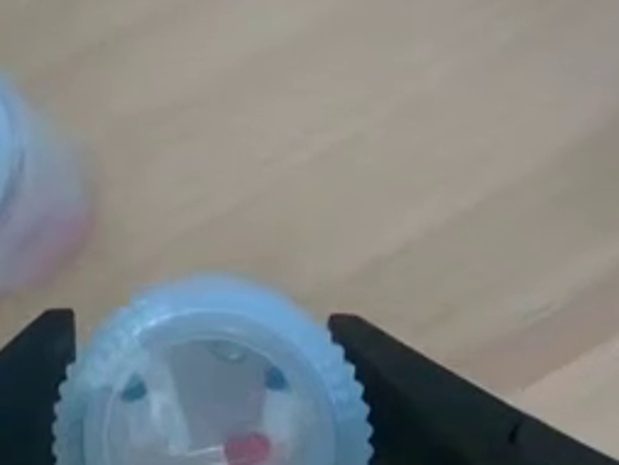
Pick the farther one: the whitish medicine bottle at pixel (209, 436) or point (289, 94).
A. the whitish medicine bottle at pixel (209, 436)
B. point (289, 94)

B. point (289, 94)

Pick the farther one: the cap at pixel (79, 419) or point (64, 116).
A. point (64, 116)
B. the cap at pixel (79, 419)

A. point (64, 116)

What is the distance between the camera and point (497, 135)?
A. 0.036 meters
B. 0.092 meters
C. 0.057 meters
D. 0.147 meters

D. 0.147 meters

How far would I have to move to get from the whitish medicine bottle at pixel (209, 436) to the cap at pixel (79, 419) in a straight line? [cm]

1.4 centimeters

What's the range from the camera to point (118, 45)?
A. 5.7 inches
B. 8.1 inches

A. 5.7 inches

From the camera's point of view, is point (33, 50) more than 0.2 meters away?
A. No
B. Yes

A. No

